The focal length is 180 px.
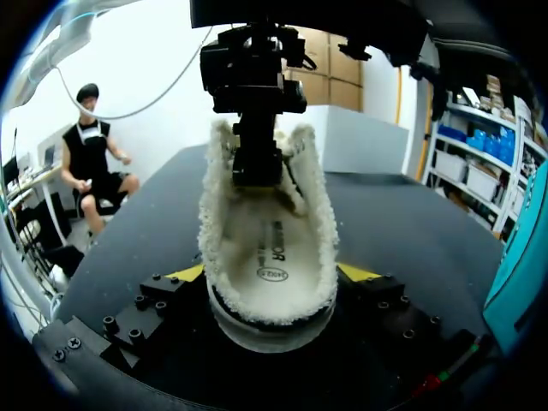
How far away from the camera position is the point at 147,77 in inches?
39.61

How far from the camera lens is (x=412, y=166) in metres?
1.70

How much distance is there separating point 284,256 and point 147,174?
1.80 m

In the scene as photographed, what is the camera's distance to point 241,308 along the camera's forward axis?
68 millimetres

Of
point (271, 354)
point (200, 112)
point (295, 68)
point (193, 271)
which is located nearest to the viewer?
point (271, 354)

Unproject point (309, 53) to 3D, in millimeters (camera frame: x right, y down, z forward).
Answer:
(292, -1242, 1107)

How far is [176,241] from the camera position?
0.15m

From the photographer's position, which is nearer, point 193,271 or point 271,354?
point 271,354

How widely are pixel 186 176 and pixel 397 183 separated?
463mm

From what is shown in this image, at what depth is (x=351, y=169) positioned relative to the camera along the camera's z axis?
1.284 ft

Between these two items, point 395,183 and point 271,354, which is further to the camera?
point 395,183

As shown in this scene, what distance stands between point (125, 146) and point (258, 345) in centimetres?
192.6

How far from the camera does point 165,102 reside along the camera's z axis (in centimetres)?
117.4

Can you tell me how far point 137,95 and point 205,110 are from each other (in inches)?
28.14

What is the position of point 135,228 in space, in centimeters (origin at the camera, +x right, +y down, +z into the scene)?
(-15.7, 2.8, 16.1)

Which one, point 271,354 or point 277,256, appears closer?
point 271,354

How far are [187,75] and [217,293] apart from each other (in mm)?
1672

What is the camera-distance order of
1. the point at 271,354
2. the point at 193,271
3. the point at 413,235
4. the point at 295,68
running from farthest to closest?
the point at 295,68
the point at 413,235
the point at 193,271
the point at 271,354

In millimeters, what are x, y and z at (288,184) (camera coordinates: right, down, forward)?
(11, -15, 148)

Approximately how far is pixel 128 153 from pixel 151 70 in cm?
80.8

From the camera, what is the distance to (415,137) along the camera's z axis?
153.5 cm

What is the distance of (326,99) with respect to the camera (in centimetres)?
131.0

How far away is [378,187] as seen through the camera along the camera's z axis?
318 mm
